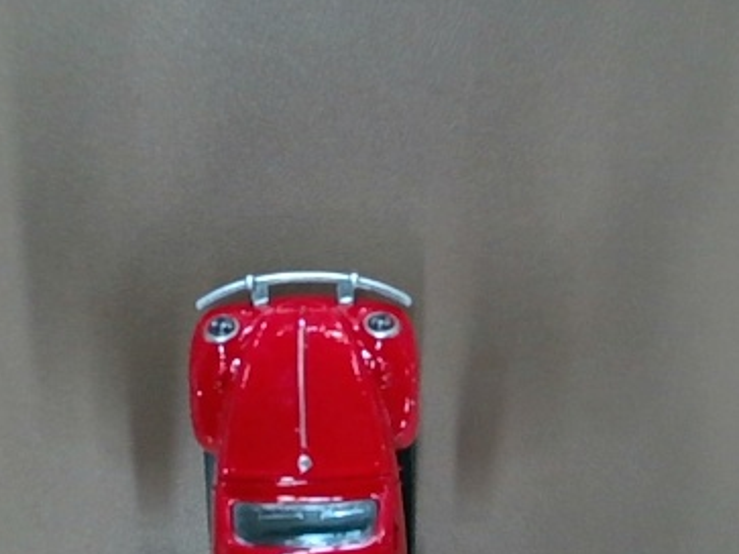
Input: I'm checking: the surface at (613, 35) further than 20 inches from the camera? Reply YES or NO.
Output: NO.
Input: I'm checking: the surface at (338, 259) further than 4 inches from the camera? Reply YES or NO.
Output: YES.
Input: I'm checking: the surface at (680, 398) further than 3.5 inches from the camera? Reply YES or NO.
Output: YES.
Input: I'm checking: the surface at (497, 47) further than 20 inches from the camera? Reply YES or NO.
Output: NO.
